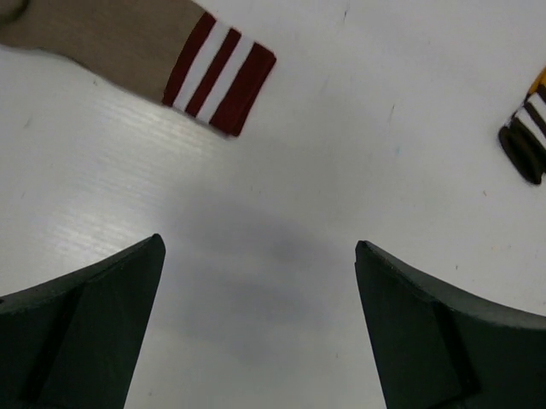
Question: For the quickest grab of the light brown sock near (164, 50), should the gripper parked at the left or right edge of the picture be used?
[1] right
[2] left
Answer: [2] left

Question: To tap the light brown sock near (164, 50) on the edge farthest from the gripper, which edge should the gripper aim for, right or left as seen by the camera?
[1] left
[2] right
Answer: [1] left

